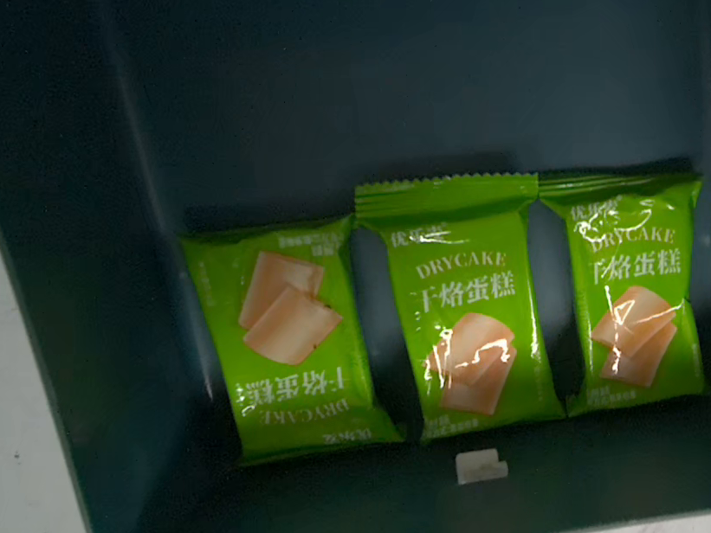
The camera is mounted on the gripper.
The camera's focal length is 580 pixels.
1. I need the actual distance from the point at (261, 41) to the point at (616, 86), not the on-screen one. (in meters) Reply in plain English.
The distance of the point at (261, 41) from the point at (616, 86) is about 0.131 m.
2. Measure the point at (546, 259) to the point at (326, 446), straight line. (in meters) Reply in plain English.
The distance of the point at (546, 259) from the point at (326, 446) is about 0.114 m.
3. Please verify whether the lens is less than 0.4 m from the point at (261, 41). True or false?
true
